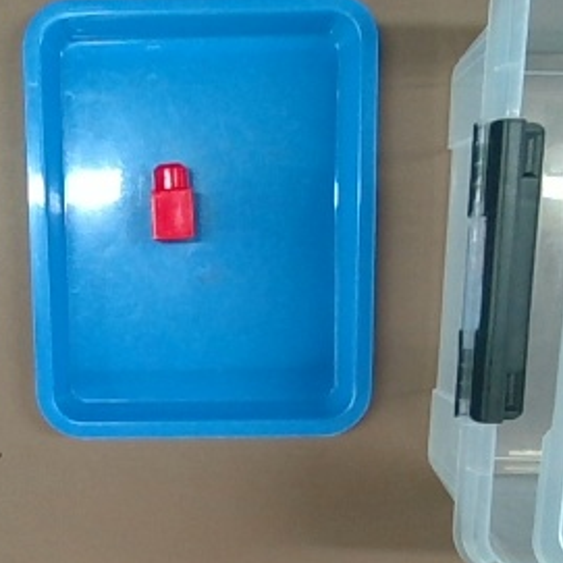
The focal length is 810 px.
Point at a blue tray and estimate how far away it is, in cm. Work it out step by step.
Location: (55, 300)
Opposite edges: (30, 215), (377, 215)
Size in pixels = 377 - 30 = 347 px
Actual size ≈ 26.6 cm
Depth = focal length * actual size / size in pixels = 810 * 26.6 / 347 = 62.1 cm
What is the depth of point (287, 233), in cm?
64.2
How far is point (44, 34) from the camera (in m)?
0.595
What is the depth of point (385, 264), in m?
0.644
